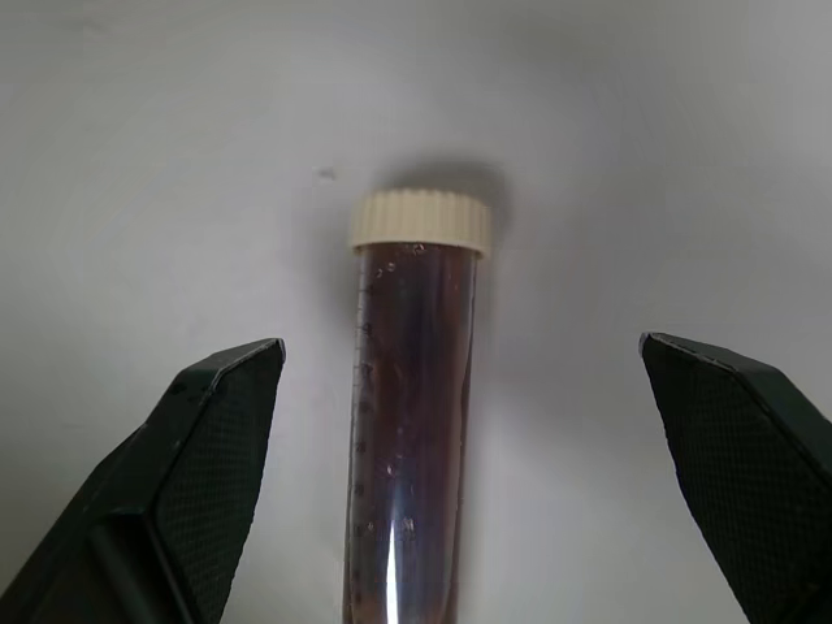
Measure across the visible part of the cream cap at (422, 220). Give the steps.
Real size ≈ 3.3 cm
Edge pixels: (353, 217), (488, 224)
Size in the image = √((488 − 353)² + (224 − 217)²) = 135 px
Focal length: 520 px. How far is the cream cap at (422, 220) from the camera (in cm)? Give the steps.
Depth = focal length × real size / size in the image = 520 × 3.3 / 135 = 12.7 cm
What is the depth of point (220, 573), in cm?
7.0
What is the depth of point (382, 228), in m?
0.120
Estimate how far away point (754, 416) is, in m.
0.068
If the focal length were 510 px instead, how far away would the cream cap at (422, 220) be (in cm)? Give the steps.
Depth = focal length × real size / size in the image = 510 × 3.3 / 135 = 12.5 cm
